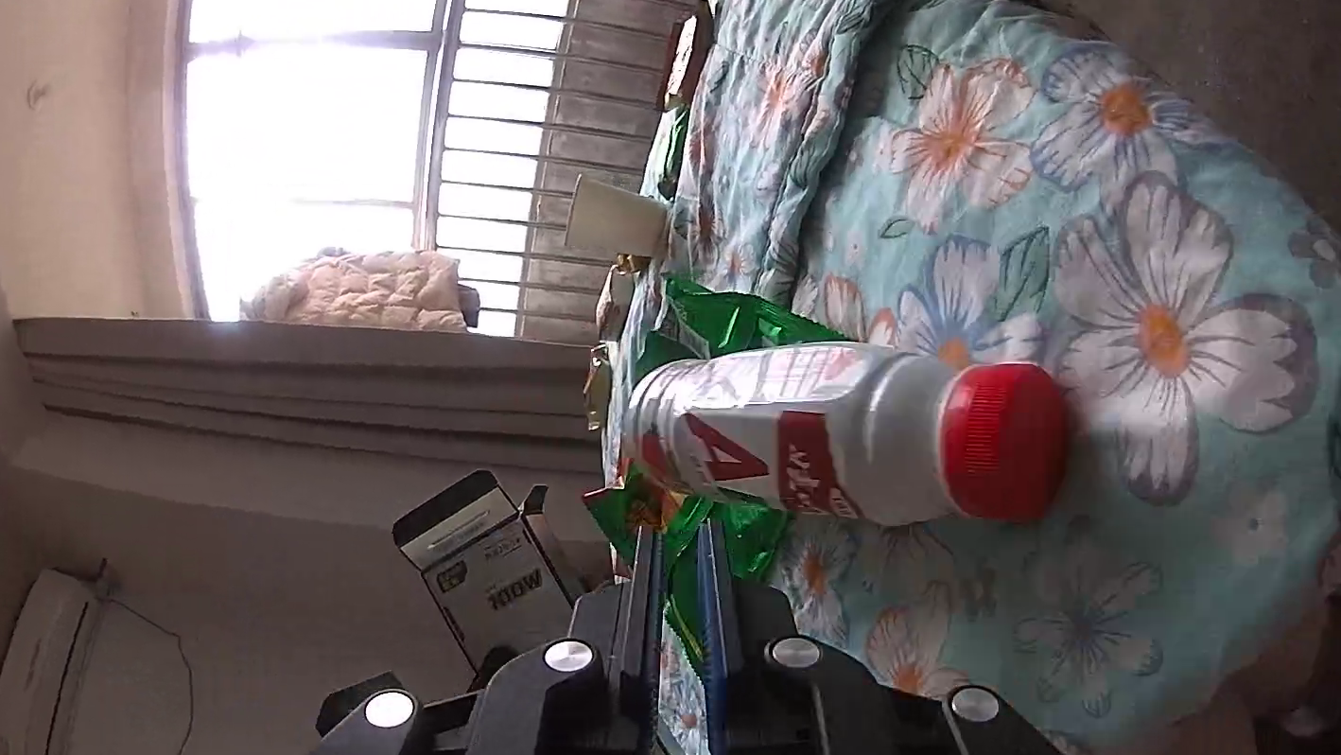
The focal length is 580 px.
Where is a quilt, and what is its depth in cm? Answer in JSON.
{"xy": [1155, 232], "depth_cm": 9.9}
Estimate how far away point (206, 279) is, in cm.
226.0
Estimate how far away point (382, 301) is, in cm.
195.6
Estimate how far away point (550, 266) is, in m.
2.60
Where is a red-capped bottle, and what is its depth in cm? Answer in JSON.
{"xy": [852, 430], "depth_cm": 14.2}
